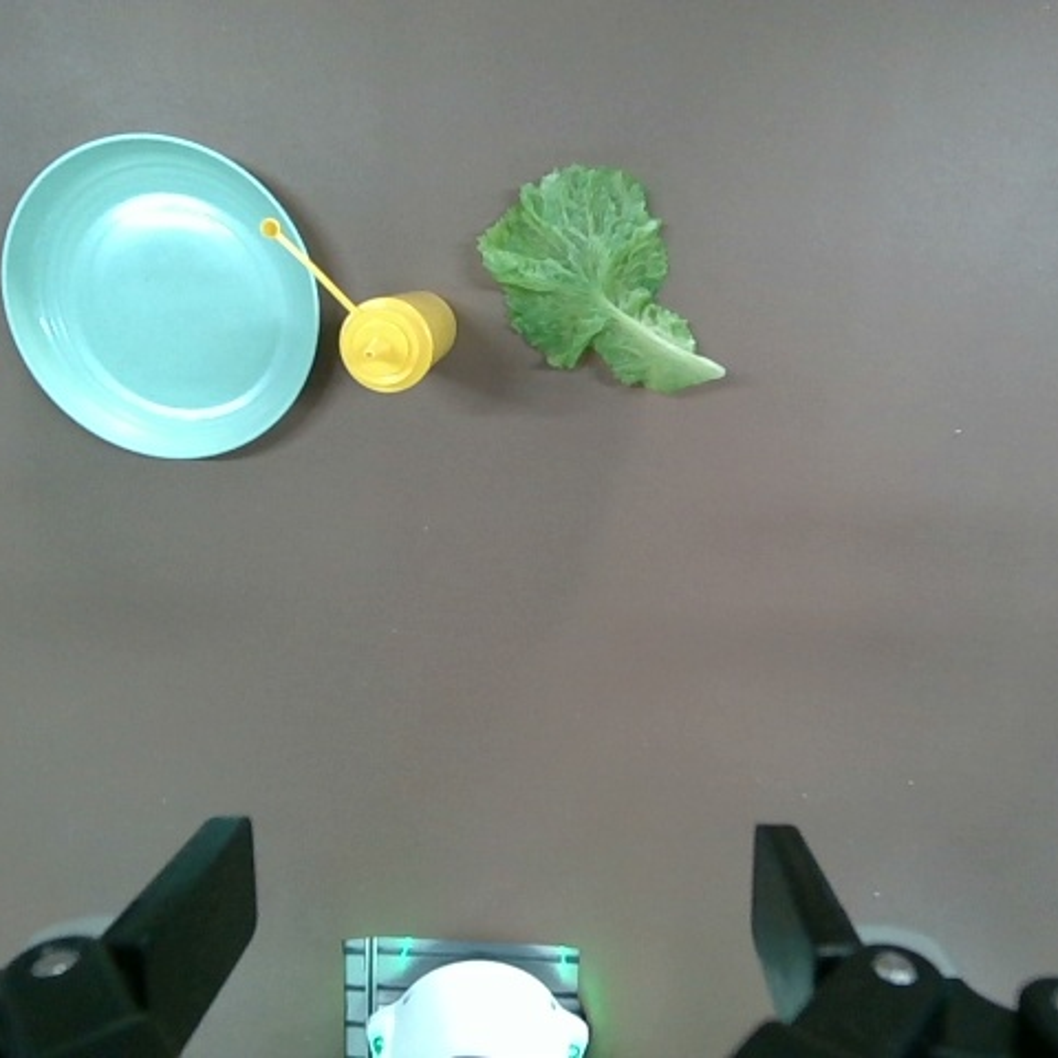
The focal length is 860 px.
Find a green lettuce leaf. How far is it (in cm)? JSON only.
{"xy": [578, 263], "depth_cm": 54.0}
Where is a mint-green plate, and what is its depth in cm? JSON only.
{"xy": [162, 320], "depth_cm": 55.9}
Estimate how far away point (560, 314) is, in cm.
55.4
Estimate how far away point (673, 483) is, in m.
0.603
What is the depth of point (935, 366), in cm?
58.3
